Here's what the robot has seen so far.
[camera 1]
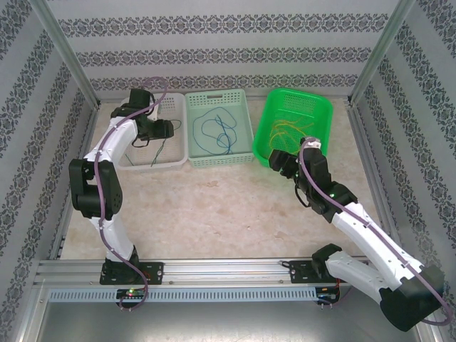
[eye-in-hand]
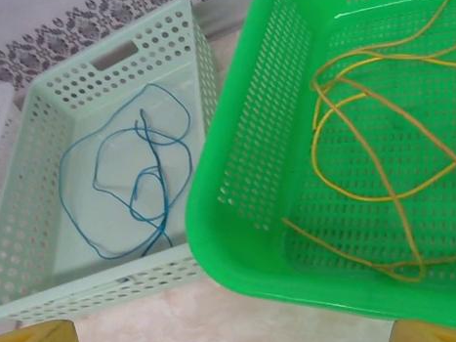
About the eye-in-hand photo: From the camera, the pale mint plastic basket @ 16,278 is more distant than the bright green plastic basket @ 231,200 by 9.8 cm.
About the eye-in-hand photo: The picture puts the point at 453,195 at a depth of 28.6 cm.
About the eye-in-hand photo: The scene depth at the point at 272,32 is 36.5 cm.
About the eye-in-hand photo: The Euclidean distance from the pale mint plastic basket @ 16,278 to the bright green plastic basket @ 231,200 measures 25.8 cm.
